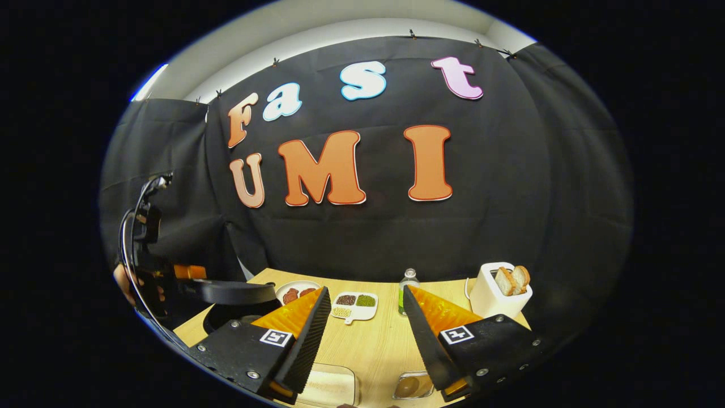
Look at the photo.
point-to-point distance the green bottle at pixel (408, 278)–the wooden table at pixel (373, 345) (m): 0.242
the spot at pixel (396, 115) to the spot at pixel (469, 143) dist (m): 0.280
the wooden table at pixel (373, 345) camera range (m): 0.353
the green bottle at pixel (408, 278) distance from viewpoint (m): 0.447
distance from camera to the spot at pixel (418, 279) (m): 0.688
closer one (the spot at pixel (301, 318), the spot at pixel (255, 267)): spot at pixel (301, 318)
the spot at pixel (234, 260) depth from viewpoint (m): 0.983
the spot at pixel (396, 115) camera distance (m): 0.557
